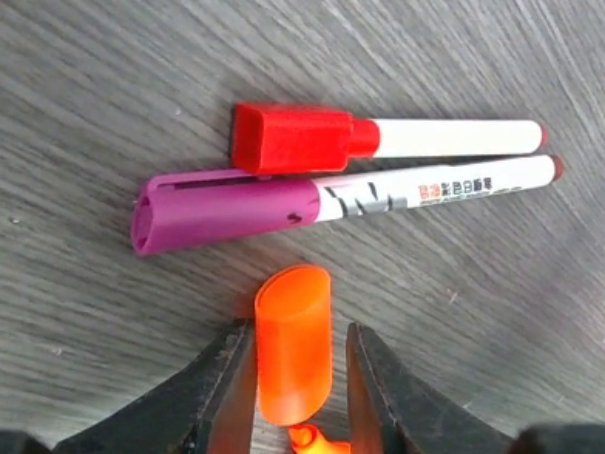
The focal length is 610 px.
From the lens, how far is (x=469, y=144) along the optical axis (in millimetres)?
164

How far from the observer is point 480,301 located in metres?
0.210

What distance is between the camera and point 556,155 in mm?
193

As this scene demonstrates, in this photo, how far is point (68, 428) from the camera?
0.425 feet

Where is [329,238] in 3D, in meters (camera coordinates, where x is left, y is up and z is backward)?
(-0.007, -0.003, -0.157)

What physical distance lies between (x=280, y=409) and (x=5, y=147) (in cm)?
8.4

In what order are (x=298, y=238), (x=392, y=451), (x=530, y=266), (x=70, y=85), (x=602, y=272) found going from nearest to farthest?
(x=392, y=451) → (x=70, y=85) → (x=298, y=238) → (x=530, y=266) → (x=602, y=272)

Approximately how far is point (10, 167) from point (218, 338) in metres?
0.052

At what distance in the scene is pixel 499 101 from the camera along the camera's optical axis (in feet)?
0.584

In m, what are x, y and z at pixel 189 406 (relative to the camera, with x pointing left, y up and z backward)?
(0.017, -0.027, -0.089)

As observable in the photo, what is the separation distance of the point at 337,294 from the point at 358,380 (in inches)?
2.51

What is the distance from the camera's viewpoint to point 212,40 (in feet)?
0.393

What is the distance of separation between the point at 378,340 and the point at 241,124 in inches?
2.09

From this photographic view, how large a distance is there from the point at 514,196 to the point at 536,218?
1.9 centimetres

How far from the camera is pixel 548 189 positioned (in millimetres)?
211

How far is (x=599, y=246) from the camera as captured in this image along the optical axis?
0.250 meters

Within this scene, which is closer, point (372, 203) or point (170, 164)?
point (170, 164)

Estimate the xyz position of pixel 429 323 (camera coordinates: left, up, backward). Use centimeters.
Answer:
(-4.2, -3.2, -19.7)

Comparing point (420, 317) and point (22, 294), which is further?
point (420, 317)

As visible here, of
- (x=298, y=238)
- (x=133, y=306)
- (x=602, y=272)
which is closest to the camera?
(x=133, y=306)

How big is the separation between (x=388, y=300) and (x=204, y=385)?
3.59 inches

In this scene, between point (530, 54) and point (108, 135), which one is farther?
point (530, 54)

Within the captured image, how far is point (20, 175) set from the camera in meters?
0.107
